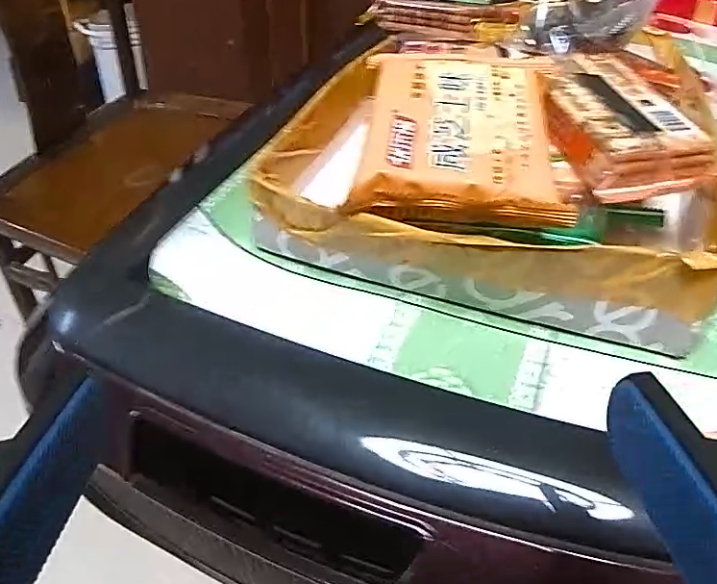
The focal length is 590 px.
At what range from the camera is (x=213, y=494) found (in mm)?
191

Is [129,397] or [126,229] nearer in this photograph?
[129,397]

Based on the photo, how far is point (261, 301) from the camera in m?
0.231

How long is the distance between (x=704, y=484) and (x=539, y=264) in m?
0.125

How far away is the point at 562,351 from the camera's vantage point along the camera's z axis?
21.0 cm

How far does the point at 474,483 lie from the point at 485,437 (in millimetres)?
15

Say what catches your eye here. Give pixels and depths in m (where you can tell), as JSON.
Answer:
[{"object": "orange packet", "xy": [461, 148], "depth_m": 0.206}, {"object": "brown barcode packet", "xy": [634, 124], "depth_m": 0.215}, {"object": "wooden chair", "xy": [58, 95], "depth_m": 0.810}, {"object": "clear silvery bag", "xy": [596, 13]}, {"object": "gold cardboard tray", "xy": [490, 273], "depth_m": 0.204}]

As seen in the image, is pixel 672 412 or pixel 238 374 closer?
pixel 672 412

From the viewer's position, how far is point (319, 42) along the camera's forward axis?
1.645 m

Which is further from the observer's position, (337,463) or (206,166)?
(206,166)

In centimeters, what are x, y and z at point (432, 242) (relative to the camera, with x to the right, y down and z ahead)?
(2.5, -1.7, 20.0)

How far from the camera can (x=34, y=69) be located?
75.6cm

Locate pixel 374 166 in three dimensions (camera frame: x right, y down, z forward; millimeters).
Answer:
(6, -43, 203)

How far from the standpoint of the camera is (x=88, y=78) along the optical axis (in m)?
1.927

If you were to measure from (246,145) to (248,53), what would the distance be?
4.743 feet

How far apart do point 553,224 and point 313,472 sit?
0.373ft

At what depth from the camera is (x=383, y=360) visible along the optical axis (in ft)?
0.687

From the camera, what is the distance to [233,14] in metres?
1.497
